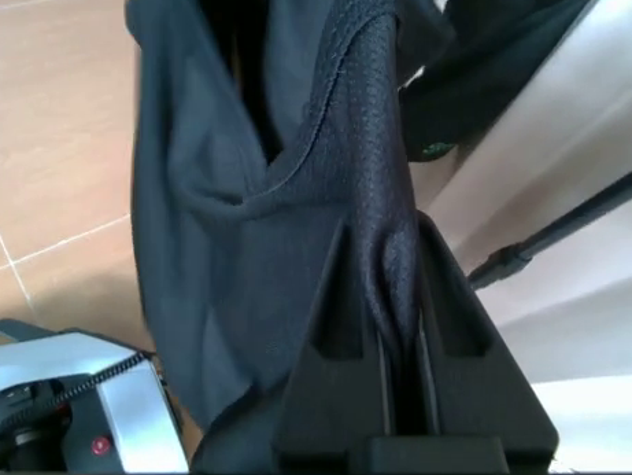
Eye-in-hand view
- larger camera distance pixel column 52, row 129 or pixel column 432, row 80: pixel column 52, row 129
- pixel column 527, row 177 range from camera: 705mm
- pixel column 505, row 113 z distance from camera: 661mm
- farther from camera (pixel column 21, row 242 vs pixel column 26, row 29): pixel column 26, row 29
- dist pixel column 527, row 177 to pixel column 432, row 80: 264mm
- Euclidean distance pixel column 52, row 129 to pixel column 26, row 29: 333mm
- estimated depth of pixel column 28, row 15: 1317mm
